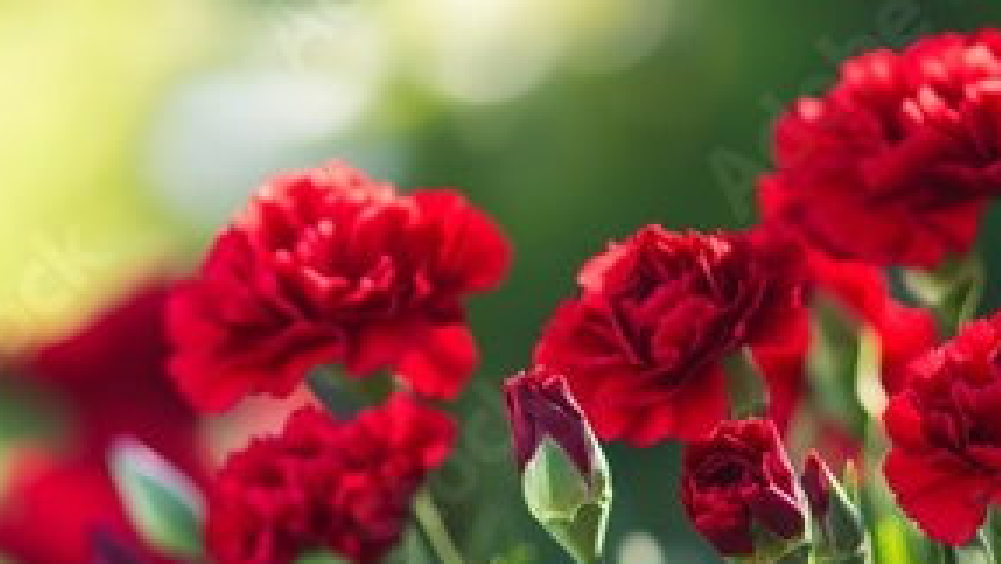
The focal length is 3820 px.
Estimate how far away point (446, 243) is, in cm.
71.1
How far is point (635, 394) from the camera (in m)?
0.665
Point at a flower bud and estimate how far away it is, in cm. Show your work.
Position in the image: (558, 460)
Opposite edges: (530, 373), (593, 558)
Span in the image = √((593 − 530)² + (558 − 373)²) = 195 px
Real span ≈ 3.4 cm
Distance from the camera = focal length × real span ÷ span in the image = 3820 × 3.4 ÷ 195 = 66.6 cm
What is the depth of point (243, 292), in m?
0.705
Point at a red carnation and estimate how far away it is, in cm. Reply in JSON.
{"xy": [939, 152], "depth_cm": 68.8}
